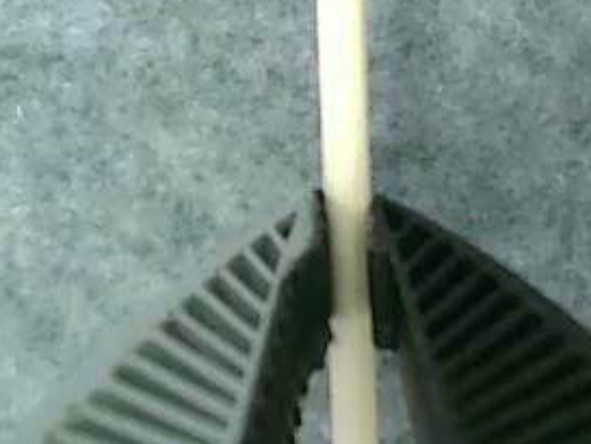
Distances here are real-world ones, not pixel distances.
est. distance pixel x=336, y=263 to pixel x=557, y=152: 4 cm
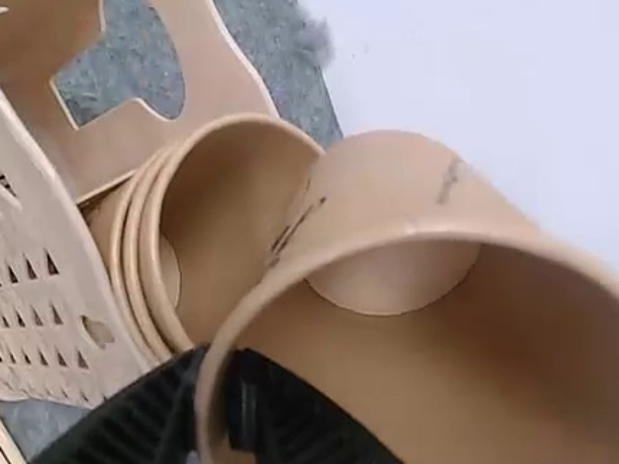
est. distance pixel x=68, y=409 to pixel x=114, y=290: 18 cm
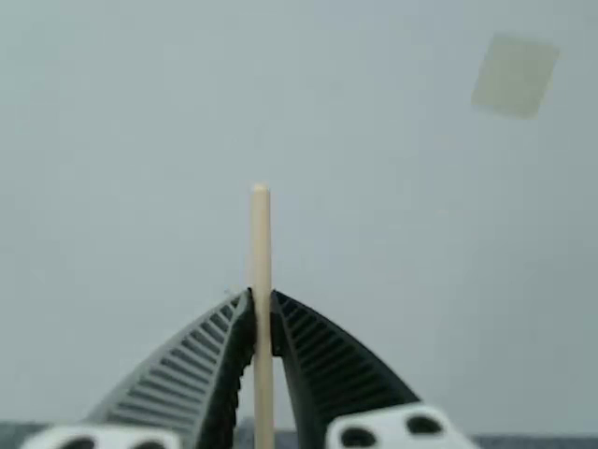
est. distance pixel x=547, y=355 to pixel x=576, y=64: 29 cm
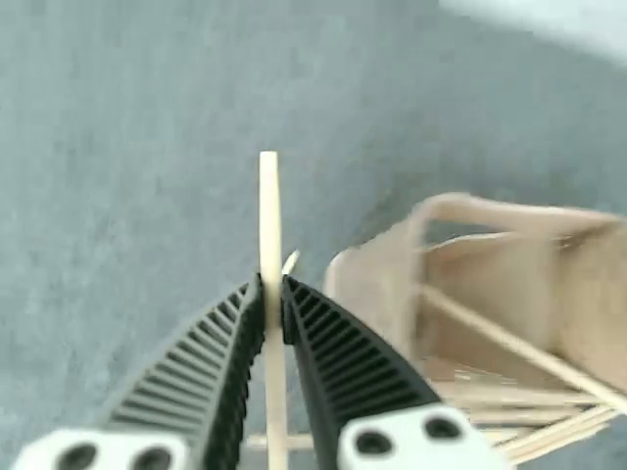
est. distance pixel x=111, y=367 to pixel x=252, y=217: 14 cm
